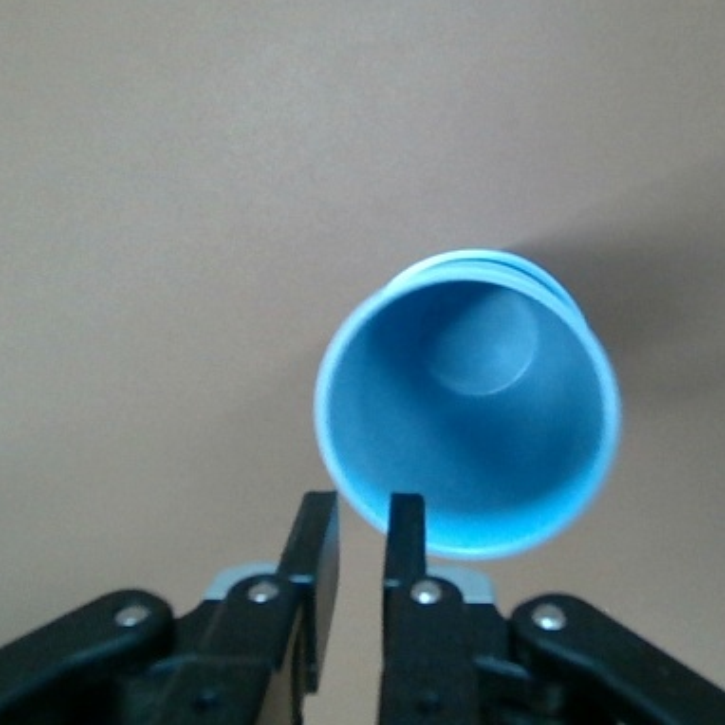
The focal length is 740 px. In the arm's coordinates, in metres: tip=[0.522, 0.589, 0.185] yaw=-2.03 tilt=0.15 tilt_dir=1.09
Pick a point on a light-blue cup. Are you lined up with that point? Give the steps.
Light-blue cup: at (467, 384)
Where the gripper would land: (446, 360)
Offset right in the picture ≈ 0.010 m
Offset up in the picture ≈ -0.011 m
Picture right, in the arm's axes = (cos(yaw), sin(yaw)) = (cos(-2.03), sin(-2.03)) = (-0.443, -0.896)
Picture up, in the arm's axes = (-sin(yaw), cos(yaw)) = (0.896, -0.443)
Move = offset right × picture right + offset up × picture up = 0.010 × (-0.443, -0.896) + (-0.011) × (0.896, -0.443) = (-0.014, -0.004) m
Goal = tip + move = (0.522, 0.589) + (-0.014, -0.004) = (0.508, 0.585) m
Distance to move = √((-0.014)² + (-0.004)²) = 0.015 m
Lined up (within 0.02 m)? 0.015 < 0.02, so yes
